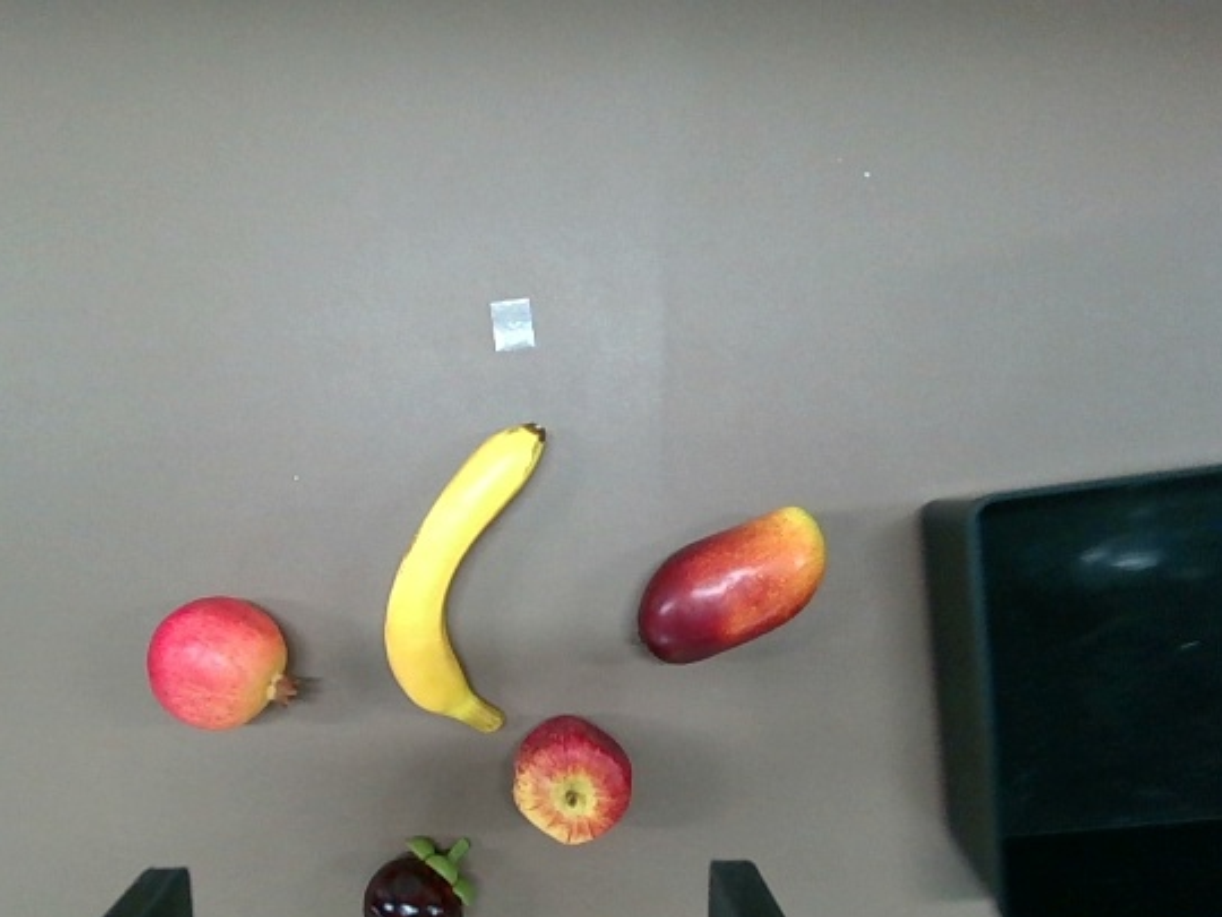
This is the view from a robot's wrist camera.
(1) Which is safer from a crop that removes the bottom part of the photo, the banana or the dark purple fruit at column 417, row 895?
Solution: the banana
(2) For a person standing where the camera is and facing the same way, which hand, left or right, is nearer to the banana?
Solution: left
(3) After a pan to centre the dark purple fruit at column 417, row 895 that goes twice as far as needed, on which side of centre does the dark purple fruit at column 417, row 895 end up, left or right?
Solution: right
(4) With image rows numbered from the top starting at zero, is the row number of the banana larger than that of the dark purple fruit at column 417, row 895?
Solution: no
